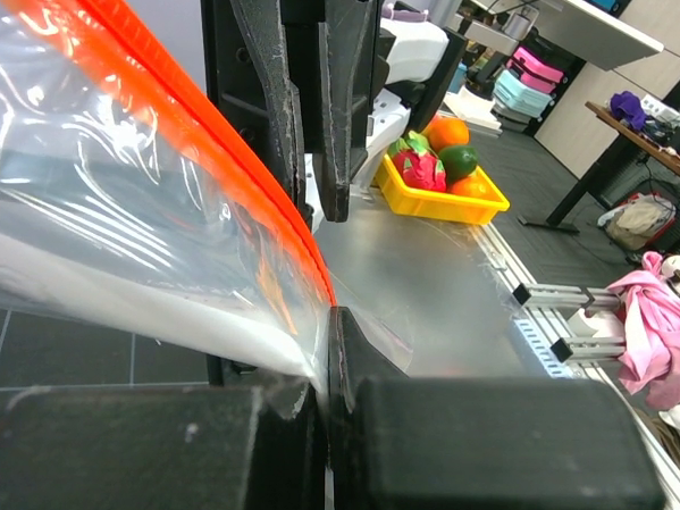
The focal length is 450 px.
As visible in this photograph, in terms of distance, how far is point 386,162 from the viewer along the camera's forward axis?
2.656ft

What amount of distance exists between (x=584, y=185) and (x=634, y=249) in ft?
2.32

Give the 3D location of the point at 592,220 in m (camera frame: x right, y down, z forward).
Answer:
(2.010, -0.271, 3.541)

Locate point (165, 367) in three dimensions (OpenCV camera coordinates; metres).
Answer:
(-0.171, 0.110, 0.431)

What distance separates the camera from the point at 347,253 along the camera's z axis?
0.67 metres

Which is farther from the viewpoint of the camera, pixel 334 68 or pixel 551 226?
pixel 551 226

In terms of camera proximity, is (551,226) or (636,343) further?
(551,226)

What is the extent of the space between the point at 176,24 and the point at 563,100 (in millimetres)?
4430

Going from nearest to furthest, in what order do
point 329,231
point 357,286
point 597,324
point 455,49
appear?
point 455,49, point 357,286, point 329,231, point 597,324

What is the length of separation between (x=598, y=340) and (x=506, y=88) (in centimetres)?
411.5

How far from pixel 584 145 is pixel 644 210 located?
3.112 feet

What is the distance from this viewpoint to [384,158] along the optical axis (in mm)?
812

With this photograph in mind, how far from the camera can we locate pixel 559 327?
740 millimetres

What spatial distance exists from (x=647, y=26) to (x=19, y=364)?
4.42 m

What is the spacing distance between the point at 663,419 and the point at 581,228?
2613mm

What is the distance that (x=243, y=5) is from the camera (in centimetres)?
13.8

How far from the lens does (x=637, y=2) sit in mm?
3489

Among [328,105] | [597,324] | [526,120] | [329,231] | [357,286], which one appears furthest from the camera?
[526,120]

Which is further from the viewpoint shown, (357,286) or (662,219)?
(662,219)

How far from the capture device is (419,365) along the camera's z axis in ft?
1.84

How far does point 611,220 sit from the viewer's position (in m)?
3.39

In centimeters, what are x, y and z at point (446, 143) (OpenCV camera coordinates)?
(20.8, -21.7, 87.3)

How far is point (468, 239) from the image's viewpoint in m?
0.85
